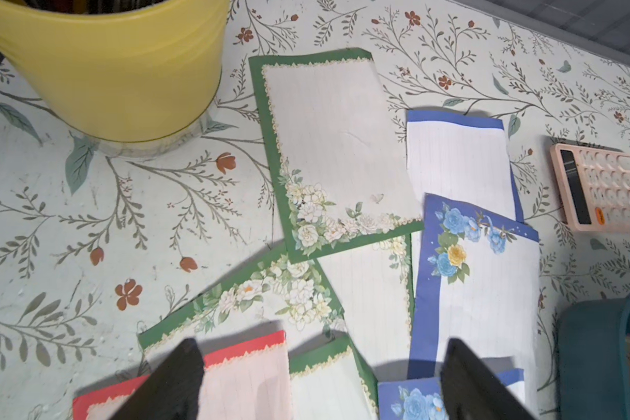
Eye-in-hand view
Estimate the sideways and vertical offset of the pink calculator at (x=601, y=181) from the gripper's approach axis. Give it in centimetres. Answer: 30.3 cm to the right, then 10.2 cm down
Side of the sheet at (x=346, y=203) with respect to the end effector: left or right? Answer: right
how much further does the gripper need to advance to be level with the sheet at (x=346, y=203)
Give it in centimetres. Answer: 18.1 cm
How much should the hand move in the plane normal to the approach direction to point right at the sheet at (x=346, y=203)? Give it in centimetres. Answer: 2.2 cm to the right, then 7.4 cm down
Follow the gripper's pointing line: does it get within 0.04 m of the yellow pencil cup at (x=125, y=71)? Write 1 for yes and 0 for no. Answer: 0
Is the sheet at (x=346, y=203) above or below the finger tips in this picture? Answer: above
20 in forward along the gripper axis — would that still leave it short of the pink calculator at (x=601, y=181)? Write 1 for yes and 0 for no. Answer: 0
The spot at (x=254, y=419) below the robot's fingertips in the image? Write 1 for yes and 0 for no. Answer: 1
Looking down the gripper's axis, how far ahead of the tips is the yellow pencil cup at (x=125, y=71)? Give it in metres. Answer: 0.080 m
